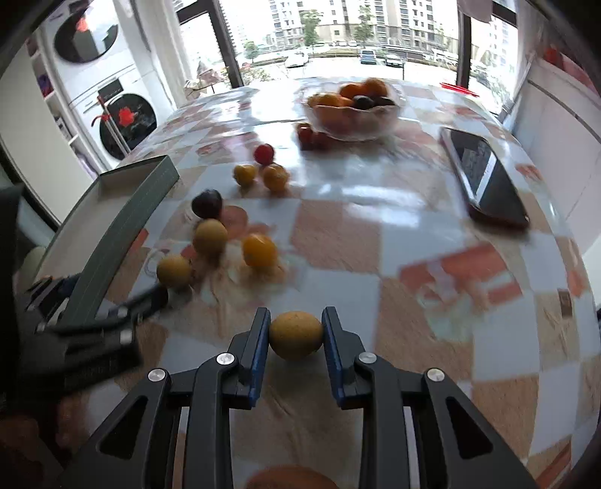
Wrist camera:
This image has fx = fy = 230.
### What is the depth separation between point (443, 365) and point (391, 297), the farther of the two? [centimeters] Round it. Reply in plain English.
I'd say 3 cm.

### What's the camera's distance to point (250, 301)? [centimeters] Round it. Reply in plain English.
Point (250, 301) sits about 14 cm away.

### Using depth, how far is point (117, 184) from point (250, 301)? [centimeters] Round it. Reply in plain English.
I get 32 cm.

### I'd like the distance from the camera to point (156, 138). [centimeters] Round it. Reply in plain English.
It's 40 cm away.

### Need depth of point (117, 184) from the camera. [centimeters] Round it. Reply in plain English.
Close to 27 cm.

### Tell me the distance from the viewpoint to point (173, 101). [centimeters] Round it. Reply in plain English.
Estimated at 146 cm.

### Checking: how far is point (269, 351) from my camera right now? [centimeters] Round it. Reply in plain English.
Around 12 cm.

